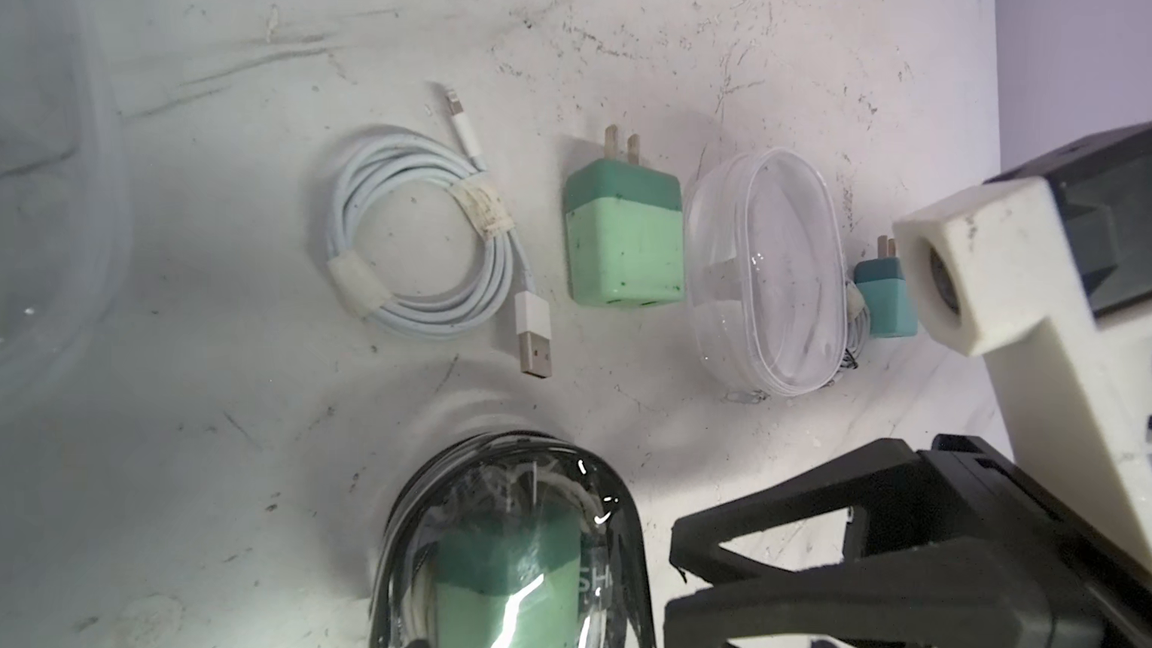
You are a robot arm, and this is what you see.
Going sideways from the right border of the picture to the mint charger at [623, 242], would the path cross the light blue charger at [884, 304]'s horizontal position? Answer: yes
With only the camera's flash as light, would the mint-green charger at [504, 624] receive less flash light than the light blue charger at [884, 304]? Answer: no
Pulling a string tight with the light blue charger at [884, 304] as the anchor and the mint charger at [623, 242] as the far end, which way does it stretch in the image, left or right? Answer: left
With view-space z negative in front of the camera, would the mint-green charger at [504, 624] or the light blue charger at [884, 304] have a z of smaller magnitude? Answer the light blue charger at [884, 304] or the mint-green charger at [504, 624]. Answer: the mint-green charger
